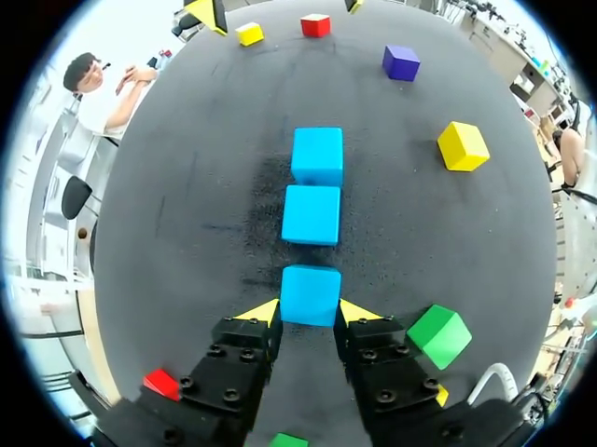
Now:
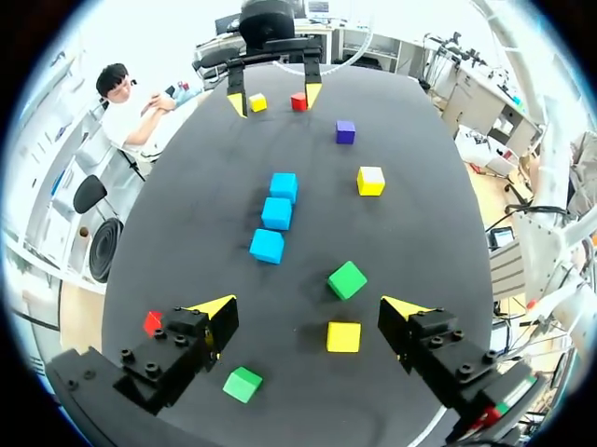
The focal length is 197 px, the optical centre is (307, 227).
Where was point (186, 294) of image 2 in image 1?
[188, 349]
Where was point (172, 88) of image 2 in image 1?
[153, 59]
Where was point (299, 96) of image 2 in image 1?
[315, 17]
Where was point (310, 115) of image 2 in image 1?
[333, 40]
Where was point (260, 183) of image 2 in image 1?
[272, 149]
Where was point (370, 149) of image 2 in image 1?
[439, 92]
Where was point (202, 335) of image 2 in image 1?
on the gripper
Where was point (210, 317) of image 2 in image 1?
on the gripper
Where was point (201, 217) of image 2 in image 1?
[181, 225]
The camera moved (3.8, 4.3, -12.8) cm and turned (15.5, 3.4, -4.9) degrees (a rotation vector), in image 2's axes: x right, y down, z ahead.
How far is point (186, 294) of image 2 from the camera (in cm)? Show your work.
Same point in image 1: (188, 349)
Lens distortion: too large to triangulate
Depth ≈ 22.0 cm
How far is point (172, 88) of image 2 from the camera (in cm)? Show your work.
Same point in image 1: (153, 59)
Lens distortion: too large to triangulate
Depth ≈ 137.8 cm
